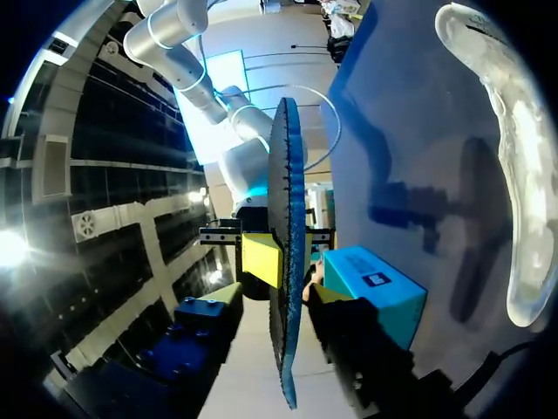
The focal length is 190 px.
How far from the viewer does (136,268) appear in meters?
2.960

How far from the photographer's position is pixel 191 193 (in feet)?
16.876

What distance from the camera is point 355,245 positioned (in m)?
0.654

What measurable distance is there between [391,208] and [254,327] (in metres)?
2.419

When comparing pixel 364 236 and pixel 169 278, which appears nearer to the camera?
pixel 364 236

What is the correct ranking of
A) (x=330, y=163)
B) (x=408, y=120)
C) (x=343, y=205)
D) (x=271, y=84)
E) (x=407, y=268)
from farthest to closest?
(x=271, y=84) → (x=330, y=163) → (x=343, y=205) → (x=407, y=268) → (x=408, y=120)

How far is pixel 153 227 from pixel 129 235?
71.7 cm

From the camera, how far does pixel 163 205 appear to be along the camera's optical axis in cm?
402.4

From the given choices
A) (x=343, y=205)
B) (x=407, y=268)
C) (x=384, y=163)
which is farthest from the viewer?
(x=343, y=205)

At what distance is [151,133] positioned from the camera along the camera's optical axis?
3.542 meters

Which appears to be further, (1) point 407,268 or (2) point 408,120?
(1) point 407,268

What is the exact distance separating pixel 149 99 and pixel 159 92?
0.461m

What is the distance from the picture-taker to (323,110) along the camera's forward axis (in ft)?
2.617

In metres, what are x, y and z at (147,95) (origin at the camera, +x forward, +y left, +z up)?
(3.158, 3.374, 3.080)

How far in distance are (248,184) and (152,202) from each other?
4.424 meters

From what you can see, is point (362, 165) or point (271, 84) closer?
point (362, 165)

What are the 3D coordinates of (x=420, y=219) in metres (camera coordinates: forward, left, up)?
(0.274, -0.274, -0.011)

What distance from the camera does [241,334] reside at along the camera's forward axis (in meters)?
2.071

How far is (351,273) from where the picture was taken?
40.5cm

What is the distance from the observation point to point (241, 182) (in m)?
0.328

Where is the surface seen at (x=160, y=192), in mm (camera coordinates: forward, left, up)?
(3956, 2925, 537)

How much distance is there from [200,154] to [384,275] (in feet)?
6.020

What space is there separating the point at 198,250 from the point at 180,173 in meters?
2.361
